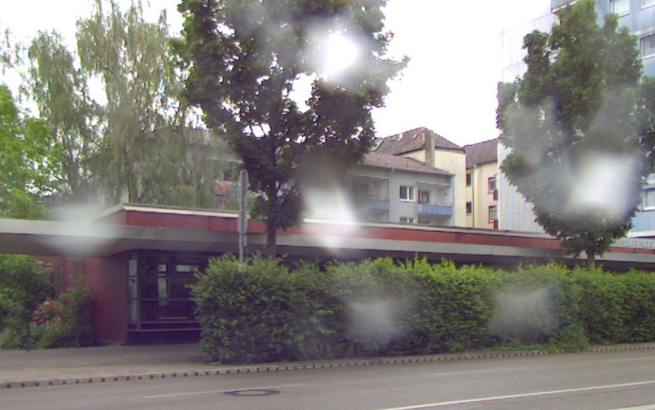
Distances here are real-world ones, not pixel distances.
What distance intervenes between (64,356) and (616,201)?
64.9 ft

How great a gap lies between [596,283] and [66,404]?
18756 mm

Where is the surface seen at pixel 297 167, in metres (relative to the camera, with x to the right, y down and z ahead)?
(-0.75, -0.85, 17.29)

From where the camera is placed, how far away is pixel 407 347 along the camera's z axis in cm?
1919

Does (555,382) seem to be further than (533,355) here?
No

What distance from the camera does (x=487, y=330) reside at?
854 inches

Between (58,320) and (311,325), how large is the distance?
897 centimetres

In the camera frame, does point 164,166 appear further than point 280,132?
Yes

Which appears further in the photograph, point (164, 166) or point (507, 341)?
point (164, 166)

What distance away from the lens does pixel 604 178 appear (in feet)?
84.2

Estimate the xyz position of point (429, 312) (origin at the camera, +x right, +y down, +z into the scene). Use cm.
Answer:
(255, 267, 1878)

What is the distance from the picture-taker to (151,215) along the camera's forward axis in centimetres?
1998

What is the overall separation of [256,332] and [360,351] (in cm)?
319

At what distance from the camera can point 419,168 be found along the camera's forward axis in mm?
67983

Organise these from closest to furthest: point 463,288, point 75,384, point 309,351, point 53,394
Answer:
point 53,394 < point 75,384 < point 309,351 < point 463,288

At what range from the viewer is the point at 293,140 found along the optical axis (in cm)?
1885

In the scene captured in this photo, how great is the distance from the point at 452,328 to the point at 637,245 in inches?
720

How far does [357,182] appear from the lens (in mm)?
64990

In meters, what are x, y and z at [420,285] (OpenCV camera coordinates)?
(2.31, 1.99, 18.67)

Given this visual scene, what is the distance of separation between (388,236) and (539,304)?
4783 mm

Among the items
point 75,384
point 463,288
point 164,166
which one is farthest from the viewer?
point 164,166

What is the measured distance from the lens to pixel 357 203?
63.1m

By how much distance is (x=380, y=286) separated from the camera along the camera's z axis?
17.9 m
